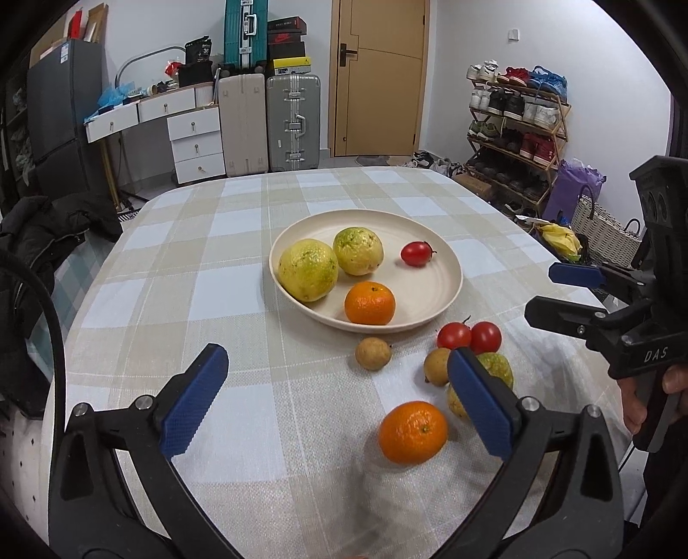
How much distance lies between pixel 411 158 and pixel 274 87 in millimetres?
1543

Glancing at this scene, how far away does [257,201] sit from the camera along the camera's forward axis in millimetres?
430

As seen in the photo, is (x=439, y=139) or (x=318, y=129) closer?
(x=318, y=129)

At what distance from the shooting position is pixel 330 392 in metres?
0.177

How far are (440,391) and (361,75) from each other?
98.04 inches

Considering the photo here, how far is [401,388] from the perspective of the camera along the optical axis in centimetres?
17.9

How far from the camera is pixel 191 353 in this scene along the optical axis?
0.637ft

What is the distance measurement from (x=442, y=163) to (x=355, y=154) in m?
0.848

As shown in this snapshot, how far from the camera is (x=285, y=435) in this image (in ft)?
0.489

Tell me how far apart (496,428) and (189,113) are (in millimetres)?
1913

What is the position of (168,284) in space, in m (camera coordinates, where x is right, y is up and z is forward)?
(-0.194, -0.018, 0.259)

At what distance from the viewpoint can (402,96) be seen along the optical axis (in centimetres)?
208.5

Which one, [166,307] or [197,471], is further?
[166,307]

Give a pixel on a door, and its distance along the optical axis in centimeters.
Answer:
(379,82), 195.1 centimeters

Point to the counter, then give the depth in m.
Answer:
(241,267), 0.288 m

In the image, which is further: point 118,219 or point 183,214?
point 118,219

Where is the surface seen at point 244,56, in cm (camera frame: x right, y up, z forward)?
(-59.5, 136.6, 120.3)

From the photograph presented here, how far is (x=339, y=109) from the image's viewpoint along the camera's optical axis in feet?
6.693

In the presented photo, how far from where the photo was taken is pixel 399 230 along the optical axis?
0.335m
